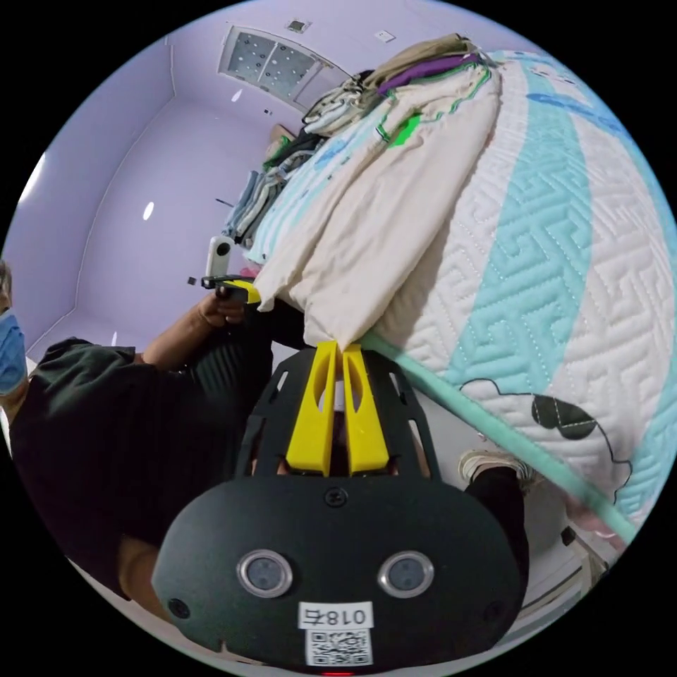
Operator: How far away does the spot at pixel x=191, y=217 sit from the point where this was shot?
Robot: Roughly 1.891 m from the viewpoint.
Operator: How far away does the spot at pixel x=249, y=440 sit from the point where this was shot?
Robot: Roughly 0.065 m from the viewpoint.
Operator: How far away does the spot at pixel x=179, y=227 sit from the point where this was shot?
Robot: Roughly 1.862 m from the viewpoint.
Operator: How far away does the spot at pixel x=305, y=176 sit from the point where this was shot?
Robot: Roughly 0.509 m from the viewpoint.
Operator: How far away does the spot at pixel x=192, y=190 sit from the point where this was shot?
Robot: Roughly 1.722 m from the viewpoint.
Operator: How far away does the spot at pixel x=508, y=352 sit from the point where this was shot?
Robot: Roughly 0.087 m from the viewpoint.
